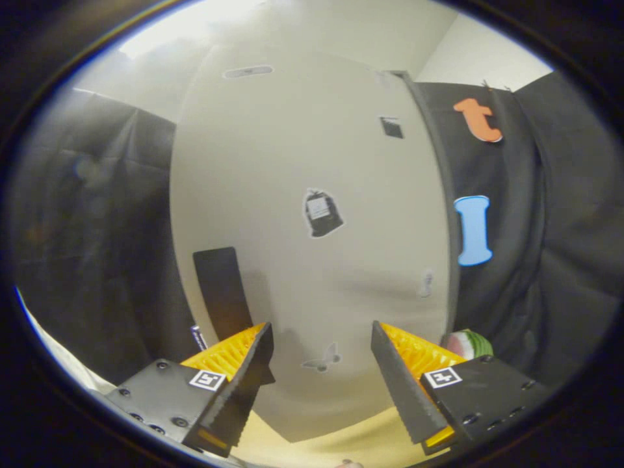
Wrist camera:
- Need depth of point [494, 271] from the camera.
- 25.2 inches
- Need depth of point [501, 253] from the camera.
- 24.6 inches
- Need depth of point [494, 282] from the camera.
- 25.2 inches
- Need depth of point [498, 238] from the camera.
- 24.7 inches
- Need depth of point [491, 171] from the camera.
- 24.0 inches
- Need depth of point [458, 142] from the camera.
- 25.8 inches
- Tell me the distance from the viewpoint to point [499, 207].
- 24.2 inches
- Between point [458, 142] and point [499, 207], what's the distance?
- 14.1 inches
